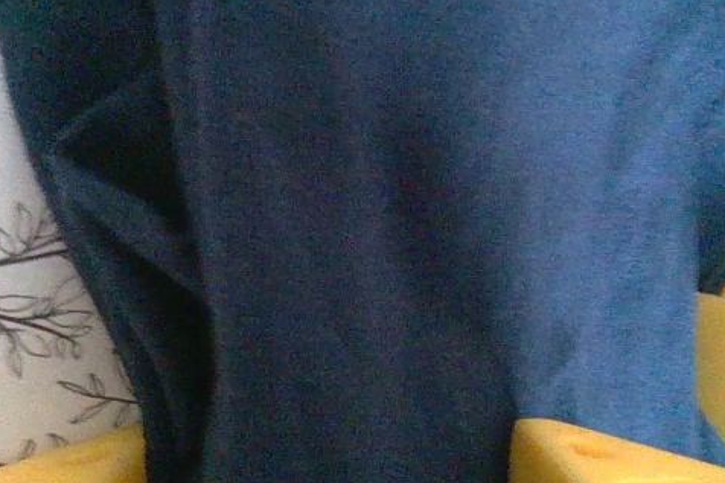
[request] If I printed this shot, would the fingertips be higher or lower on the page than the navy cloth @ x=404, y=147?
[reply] Lower
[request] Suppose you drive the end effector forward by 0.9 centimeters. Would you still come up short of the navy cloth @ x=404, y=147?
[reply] Yep
